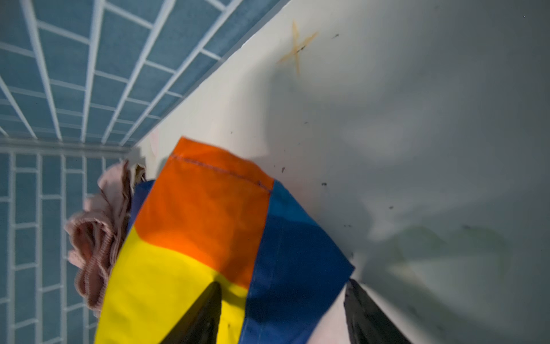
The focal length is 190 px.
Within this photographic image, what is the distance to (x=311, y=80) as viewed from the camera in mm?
120

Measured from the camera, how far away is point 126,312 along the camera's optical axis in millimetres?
88

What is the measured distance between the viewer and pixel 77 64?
22.4 centimetres

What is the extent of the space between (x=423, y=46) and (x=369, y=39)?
0.025 m

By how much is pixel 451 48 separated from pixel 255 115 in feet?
0.394

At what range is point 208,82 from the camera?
8.59 inches

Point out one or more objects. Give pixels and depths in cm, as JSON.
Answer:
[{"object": "shorts", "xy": [193, 238], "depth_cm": 8.4}]

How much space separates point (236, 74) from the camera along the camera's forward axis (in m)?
0.179

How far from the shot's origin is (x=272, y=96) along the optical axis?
144mm

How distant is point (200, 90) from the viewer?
231 millimetres

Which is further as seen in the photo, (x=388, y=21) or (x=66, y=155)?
(x=66, y=155)

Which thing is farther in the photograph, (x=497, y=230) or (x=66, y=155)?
(x=66, y=155)

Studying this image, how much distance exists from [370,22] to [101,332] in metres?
0.193

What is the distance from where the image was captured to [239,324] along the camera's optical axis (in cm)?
8.2

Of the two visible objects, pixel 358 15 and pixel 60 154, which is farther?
pixel 60 154

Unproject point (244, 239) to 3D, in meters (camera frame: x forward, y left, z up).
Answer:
(0.085, 0.015, -0.025)

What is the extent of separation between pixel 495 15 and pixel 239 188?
112 millimetres

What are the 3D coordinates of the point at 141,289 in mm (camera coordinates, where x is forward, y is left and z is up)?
(88, 63, -47)
